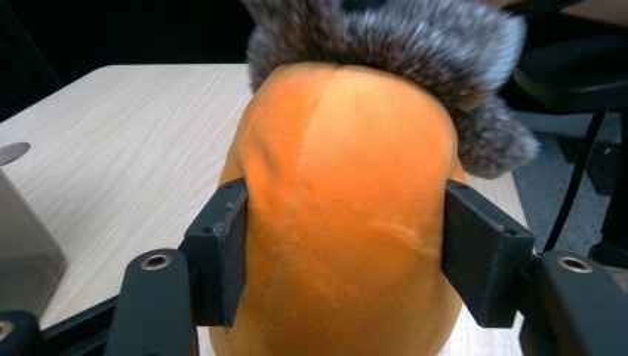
The estimated distance from the point at 606,181 to the orange plush ball near 348,215 is 1442 mm.
From the viewpoint of this photo, the orange plush ball near 348,215 is 79 mm away.
Of the point at 585,221 and the point at 265,88, the camera is closer to the point at 265,88.
